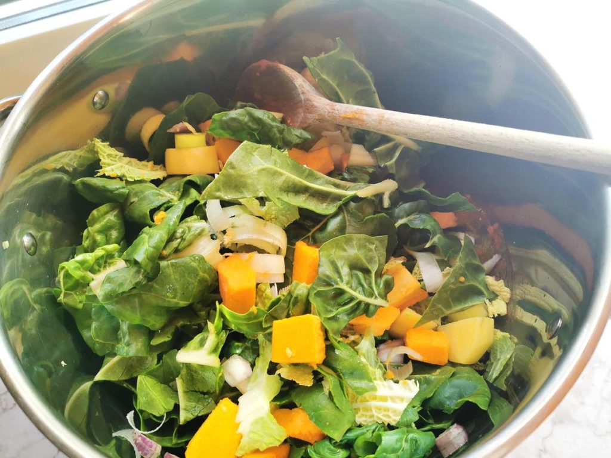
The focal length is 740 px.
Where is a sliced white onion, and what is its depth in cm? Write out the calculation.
Location: (256, 234)
Edge pixels: (230, 227), (286, 242)
Apparent size = sqrt((286 - 230)^2 + (242 - 227)^2) = 58 px
Real size: about 2.8 cm
Distance = focal length * real size / apparent size = 740 * 2.8 / 58 = 35.7 cm
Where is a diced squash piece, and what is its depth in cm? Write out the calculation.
Location: (237, 284)
Edge pixels: (231, 256), (243, 312)
Apparent size = sqrt((243 - 231)^2 + (312 - 256)^2) = 57 px
Real size: about 2.7 cm
Distance = focal length * real size / apparent size = 740 * 2.7 / 57 = 35.1 cm
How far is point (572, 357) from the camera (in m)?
0.289
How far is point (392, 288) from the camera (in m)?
0.353
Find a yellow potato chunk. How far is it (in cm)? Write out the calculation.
Location: (468, 339)
Edge pixels: (448, 355), (493, 322)
Apparent size = sqrt((493 - 448)^2 + (355 - 322)^2) = 56 px
Real size: about 2.6 cm
Distance = focal length * real size / apparent size = 740 * 2.6 / 56 = 34.4 cm
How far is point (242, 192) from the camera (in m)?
0.343
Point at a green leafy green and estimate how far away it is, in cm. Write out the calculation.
Location: (278, 180)
Edge pixels: (221, 171), (355, 194)
Apparent size = sqrt((355 - 221)^2 + (194 - 171)^2) = 136 px
Real size: about 6.5 cm
Distance = focal length * real size / apparent size = 740 * 6.5 / 136 = 35.4 cm
